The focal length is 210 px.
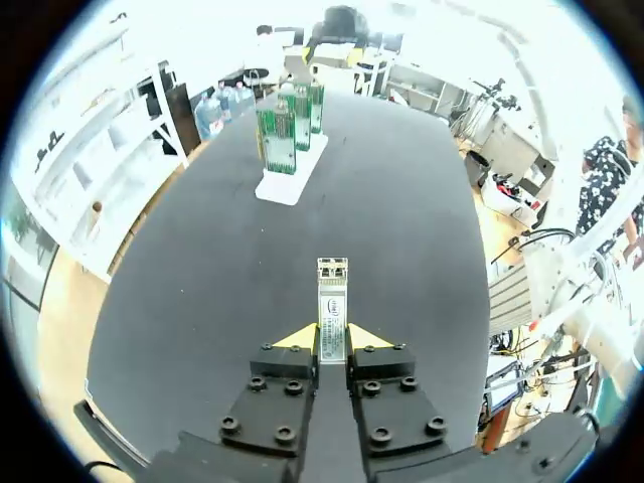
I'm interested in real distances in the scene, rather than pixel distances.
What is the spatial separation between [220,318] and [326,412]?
0.181 meters

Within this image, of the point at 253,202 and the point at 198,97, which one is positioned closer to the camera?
the point at 253,202

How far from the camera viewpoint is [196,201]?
13.42 inches

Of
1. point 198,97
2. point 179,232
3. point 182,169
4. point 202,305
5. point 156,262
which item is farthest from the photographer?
point 198,97

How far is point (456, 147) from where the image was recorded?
55.0cm

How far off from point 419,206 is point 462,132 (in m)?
2.737

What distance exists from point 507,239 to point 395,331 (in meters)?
1.851

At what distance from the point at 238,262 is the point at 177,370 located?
190mm

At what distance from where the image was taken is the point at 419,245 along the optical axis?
336 millimetres

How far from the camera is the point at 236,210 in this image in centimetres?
33.8

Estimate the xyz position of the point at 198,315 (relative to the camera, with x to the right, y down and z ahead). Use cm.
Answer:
(-18.4, 9.6, 24.0)

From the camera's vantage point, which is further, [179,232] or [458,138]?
[458,138]

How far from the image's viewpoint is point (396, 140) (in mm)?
509

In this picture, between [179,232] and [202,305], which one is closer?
[202,305]

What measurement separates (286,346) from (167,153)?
207.1 centimetres

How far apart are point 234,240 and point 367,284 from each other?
0.212 m

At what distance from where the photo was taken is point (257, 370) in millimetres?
71

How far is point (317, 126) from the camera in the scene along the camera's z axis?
15.85 inches

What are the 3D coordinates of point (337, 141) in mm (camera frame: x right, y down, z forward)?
(14, -255, 472)

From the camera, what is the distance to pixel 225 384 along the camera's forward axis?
19.8cm

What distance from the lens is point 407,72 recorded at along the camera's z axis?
191.6 cm

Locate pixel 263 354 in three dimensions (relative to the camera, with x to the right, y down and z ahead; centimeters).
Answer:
(-2.9, 4.5, 7.7)

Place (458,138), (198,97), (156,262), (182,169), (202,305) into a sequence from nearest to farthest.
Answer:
(202,305), (156,262), (182,169), (198,97), (458,138)
